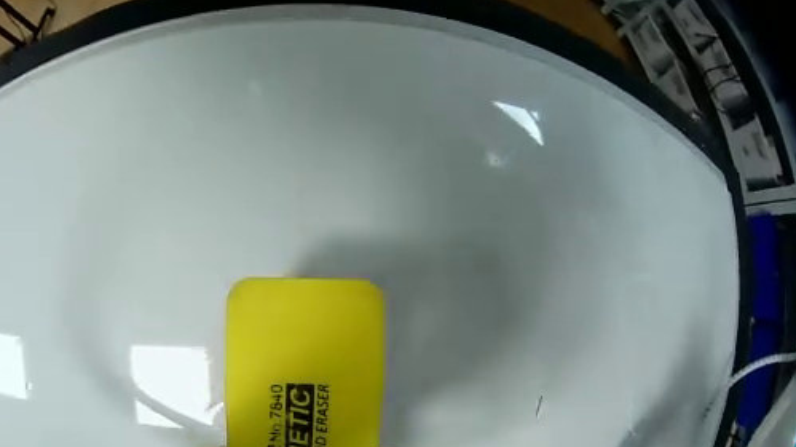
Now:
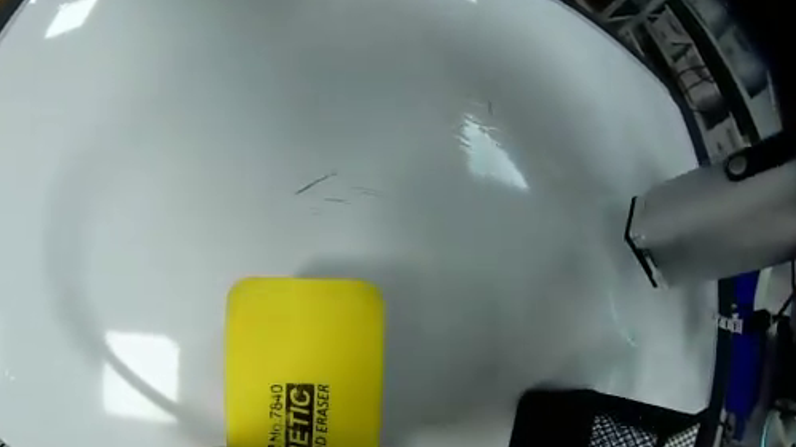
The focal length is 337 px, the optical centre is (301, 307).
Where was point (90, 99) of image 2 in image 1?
[105, 418]
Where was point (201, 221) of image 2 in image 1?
out of view
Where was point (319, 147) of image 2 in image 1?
out of view
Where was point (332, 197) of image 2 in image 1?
out of view
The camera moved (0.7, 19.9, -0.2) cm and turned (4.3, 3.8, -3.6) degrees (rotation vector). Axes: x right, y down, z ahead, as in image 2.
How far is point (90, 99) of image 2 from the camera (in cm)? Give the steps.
Same point in image 1: (105, 418)
Lens distortion: too large to triangulate
Depth ≈ 15.1 cm
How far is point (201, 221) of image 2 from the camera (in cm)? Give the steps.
Same point in image 1: out of view, so can't triangulate
Depth ≈ 15.2 cm
